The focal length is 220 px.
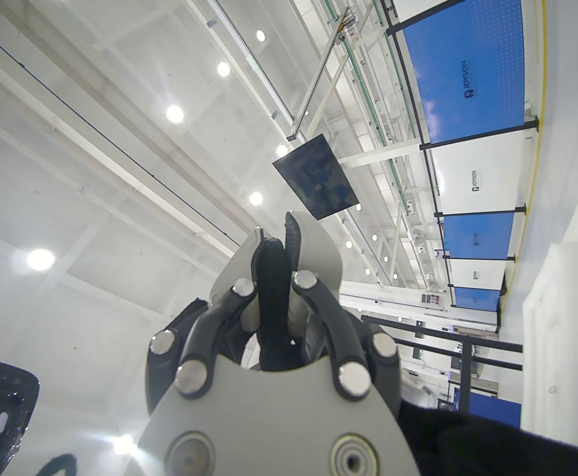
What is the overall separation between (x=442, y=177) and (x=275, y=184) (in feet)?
8.93

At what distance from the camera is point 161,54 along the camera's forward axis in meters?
2.74

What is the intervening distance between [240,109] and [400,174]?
12.388 feet

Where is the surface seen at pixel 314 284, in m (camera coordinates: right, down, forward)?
(0.015, 0.021, 0.087)

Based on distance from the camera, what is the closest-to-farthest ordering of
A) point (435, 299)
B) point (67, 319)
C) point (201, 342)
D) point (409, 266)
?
1. point (201, 342)
2. point (67, 319)
3. point (435, 299)
4. point (409, 266)

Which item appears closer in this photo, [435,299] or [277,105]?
[277,105]

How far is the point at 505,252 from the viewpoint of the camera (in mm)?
3335

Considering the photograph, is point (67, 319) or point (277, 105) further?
point (277, 105)

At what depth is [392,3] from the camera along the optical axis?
5.877 feet

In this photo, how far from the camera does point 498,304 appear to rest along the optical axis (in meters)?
4.19

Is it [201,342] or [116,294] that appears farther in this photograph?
[116,294]

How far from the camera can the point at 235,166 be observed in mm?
3612

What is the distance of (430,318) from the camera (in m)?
4.94

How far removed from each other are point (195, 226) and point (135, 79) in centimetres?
199.0

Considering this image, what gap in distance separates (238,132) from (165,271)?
98.13 inches

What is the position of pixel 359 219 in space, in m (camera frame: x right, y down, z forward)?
(2.090, -0.327, 5.528)

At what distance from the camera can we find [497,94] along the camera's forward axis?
6.489ft

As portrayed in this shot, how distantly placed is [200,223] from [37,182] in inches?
71.25

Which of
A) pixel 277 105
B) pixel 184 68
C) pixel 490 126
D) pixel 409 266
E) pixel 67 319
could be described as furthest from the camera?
pixel 409 266

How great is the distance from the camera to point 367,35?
3.65 metres

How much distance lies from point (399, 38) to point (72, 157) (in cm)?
382.4

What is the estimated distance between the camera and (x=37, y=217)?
2305 millimetres

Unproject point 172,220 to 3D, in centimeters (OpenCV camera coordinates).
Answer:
(-152.4, -18.0, 316.8)
